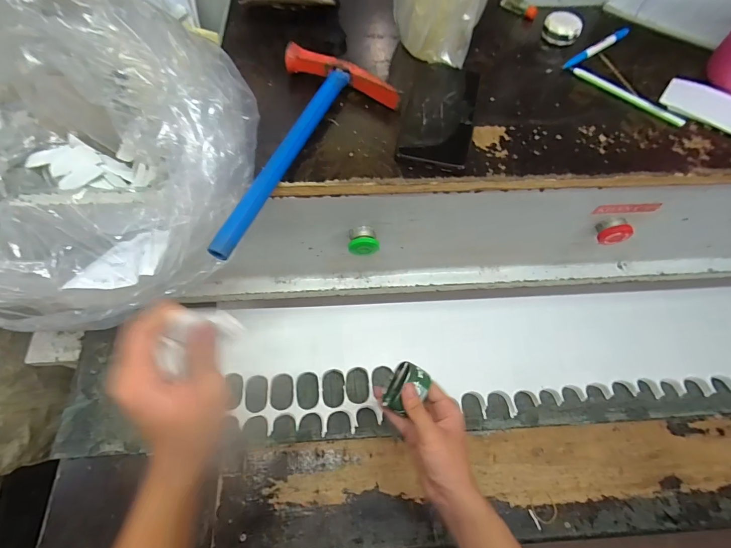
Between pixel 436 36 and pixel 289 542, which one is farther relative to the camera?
pixel 289 542

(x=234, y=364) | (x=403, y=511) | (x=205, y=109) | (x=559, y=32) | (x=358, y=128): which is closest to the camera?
(x=205, y=109)

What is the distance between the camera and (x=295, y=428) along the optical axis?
0.56 metres

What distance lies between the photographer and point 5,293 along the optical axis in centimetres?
41.1

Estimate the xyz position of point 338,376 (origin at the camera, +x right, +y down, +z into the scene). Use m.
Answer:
(-0.044, 0.166, 0.593)

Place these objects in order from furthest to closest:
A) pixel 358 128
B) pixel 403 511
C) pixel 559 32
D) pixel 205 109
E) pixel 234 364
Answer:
pixel 234 364 > pixel 403 511 > pixel 559 32 > pixel 358 128 > pixel 205 109

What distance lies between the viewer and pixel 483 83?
0.45 metres

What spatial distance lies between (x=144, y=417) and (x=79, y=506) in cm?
48.0

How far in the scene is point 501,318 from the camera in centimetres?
60.8

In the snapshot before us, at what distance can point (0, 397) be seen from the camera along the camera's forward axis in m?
0.77

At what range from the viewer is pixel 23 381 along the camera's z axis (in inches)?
31.70

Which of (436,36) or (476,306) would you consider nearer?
(436,36)

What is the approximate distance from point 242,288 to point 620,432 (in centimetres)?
63.1

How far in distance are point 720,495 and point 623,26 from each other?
2.286 feet

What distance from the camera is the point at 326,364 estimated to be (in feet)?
1.96

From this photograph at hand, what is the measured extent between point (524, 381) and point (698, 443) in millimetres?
278

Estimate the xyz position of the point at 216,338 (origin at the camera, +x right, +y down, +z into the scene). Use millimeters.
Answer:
(-112, 48, 276)

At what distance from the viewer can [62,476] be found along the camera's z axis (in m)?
0.56

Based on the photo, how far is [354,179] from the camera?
0.38 m

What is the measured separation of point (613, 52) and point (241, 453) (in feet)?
2.53

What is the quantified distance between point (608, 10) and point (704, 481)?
0.71 meters

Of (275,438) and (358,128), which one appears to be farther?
(275,438)

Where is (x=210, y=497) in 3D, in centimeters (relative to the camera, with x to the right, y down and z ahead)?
(-22.8, 32.8, 53.8)
